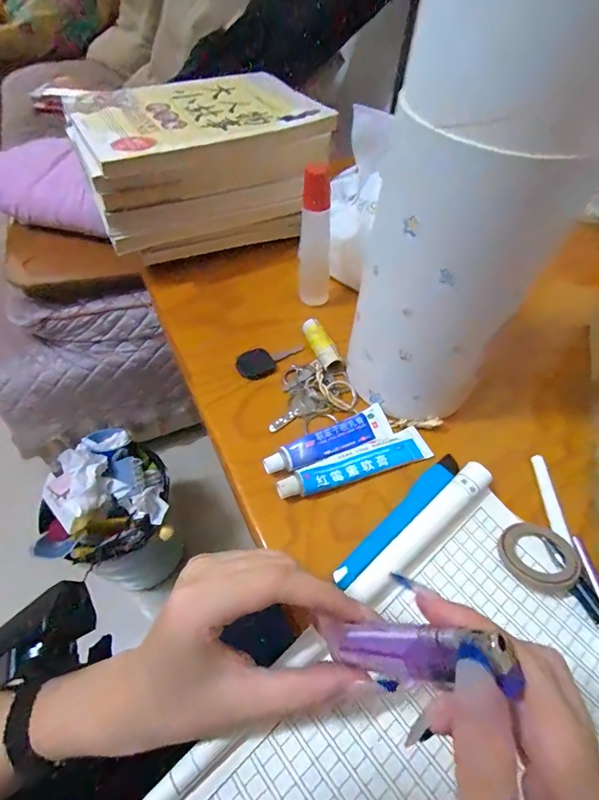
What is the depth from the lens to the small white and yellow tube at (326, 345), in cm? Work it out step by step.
Edge pixels: (308, 318), (337, 371)
True size across the view ≈ 5.3 cm
Size in the image = √((337 − 308)² + (371 − 318)²) = 60 px
Focal length ≈ 410 px
Depth = focal length × true size / size in the image = 410 × 5.3 / 60 = 36.2 cm
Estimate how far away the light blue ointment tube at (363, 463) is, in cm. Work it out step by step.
Edge pixels: (275, 489), (424, 440)
True size across the view ≈ 11.4 cm
Size in the image = √((424 − 275)² + (489 − 440)²) = 157 px
Depth = focal length × true size / size in the image = 410 × 11.4 / 157 = 29.8 cm
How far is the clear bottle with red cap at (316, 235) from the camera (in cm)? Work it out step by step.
Edge pixels: (315, 164), (313, 306)
True size across the view ≈ 12.8 cm
Size in the image = √((315 − 313)² + (306 − 164)²) = 142 px
Depth = focal length × true size / size in the image = 410 × 12.8 / 142 = 37.0 cm
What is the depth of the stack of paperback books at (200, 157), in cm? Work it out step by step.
Edge pixels: (76, 155), (336, 120)
True size across the view ≈ 28.1 cm
Size in the image = √((336 − 76)² + (155 − 120)²) = 262 px
Depth = focal length × true size / size in the image = 410 × 28.1 / 262 = 44.0 cm
